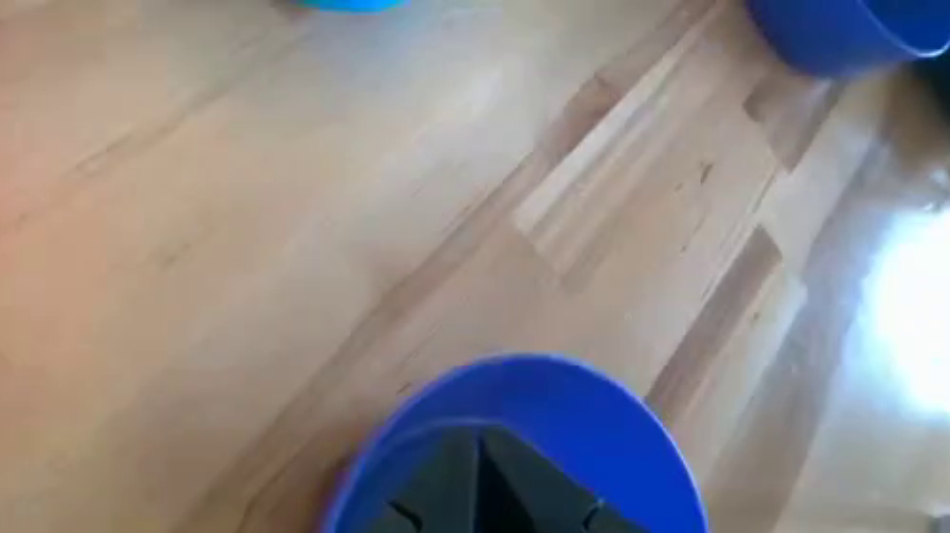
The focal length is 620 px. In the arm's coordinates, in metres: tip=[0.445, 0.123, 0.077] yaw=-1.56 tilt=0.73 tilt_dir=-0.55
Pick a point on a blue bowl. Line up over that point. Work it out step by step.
Blue bowl: pixel (836, 37)
Going straight down, the gripper lands at: (340, 469)
Offset right in the picture ≈ 0.224 m
Offset up in the picture ≈ 0.205 m
Picture right, in the arm's axes = (cos(yaw), sin(yaw)) = (cos(-1.56), sin(-1.56)) = (0.011, -1.000)
Picture up, in the arm's axes = (-sin(yaw), cos(yaw)) = (1.000, 0.011)
Move = offset right * picture right + offset up * picture up = 0.224 * (0.011, -1.000) + 0.205 * (1.000, 0.011) = (0.207, -0.222) m
Goal = tip + move = (0.445, 0.123) + (0.207, -0.222) = (0.652, -0.099) m
Distance to move = sqrt(0.207^2 + (-0.222)^2) = 0.304 m
Lined up before moving (within 0.02 m)? 0.304 >= 0.02, so no
